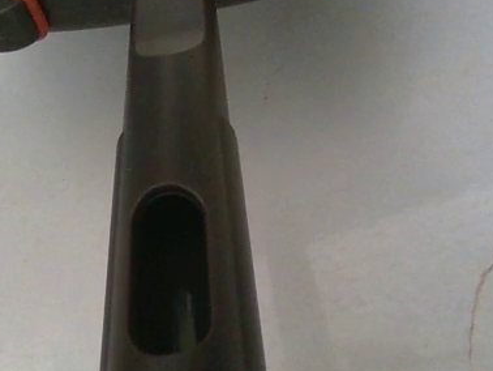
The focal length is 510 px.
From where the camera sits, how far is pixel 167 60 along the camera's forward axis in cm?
10.0

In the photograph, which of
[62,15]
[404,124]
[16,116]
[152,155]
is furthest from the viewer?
[16,116]

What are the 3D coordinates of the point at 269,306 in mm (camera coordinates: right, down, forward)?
(7, 40, 169)

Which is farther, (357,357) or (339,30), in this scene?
(339,30)

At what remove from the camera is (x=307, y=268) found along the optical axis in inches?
6.74

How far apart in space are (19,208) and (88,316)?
0.194 ft

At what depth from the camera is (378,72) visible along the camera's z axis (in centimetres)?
19.1

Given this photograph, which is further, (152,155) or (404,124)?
(404,124)

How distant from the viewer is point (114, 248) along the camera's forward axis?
79mm

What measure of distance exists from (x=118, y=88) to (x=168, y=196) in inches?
5.73

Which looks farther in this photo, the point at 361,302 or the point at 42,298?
the point at 42,298

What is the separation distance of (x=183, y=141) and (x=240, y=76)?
0.398 feet

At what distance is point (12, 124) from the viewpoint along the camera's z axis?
0.730 ft

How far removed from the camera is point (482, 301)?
15.7cm

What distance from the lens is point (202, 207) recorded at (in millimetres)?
81

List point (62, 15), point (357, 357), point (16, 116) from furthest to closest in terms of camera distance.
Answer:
point (16, 116) → point (357, 357) → point (62, 15)

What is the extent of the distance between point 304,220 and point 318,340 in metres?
0.040

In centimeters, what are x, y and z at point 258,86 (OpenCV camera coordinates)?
(0.4, -3.7, 20.0)

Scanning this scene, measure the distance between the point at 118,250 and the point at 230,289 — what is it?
0.061ft

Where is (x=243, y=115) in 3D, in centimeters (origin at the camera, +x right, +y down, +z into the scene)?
(-0.2, -2.6, 19.7)

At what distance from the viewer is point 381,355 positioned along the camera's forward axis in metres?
0.157

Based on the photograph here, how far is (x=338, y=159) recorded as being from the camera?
18.3 centimetres
